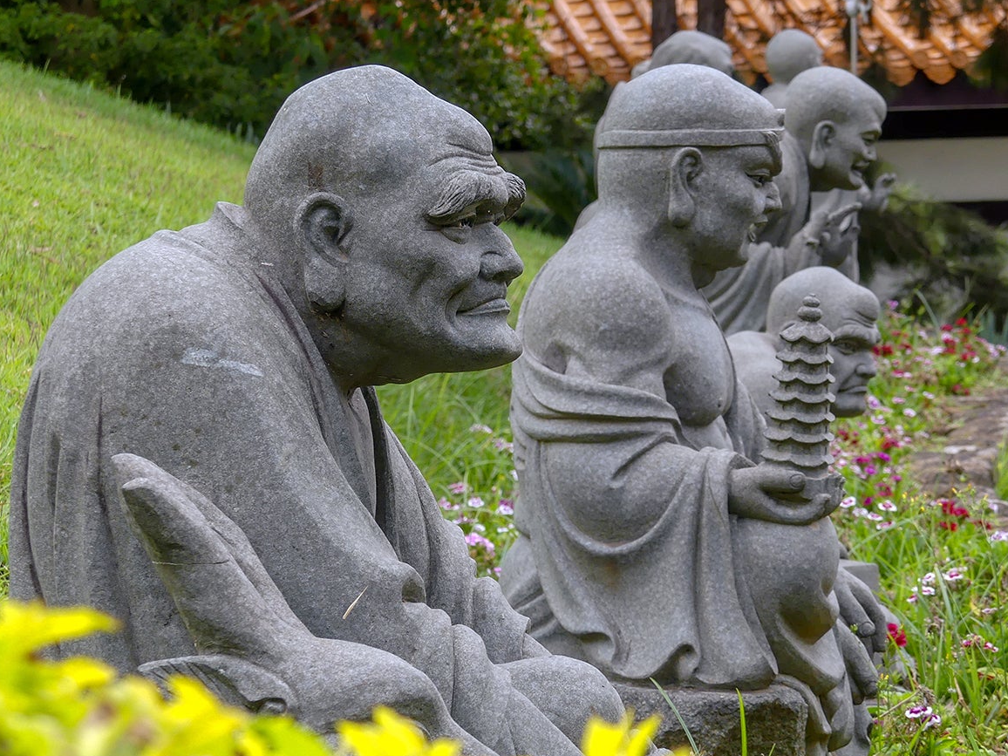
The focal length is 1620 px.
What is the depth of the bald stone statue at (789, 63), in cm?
767.6
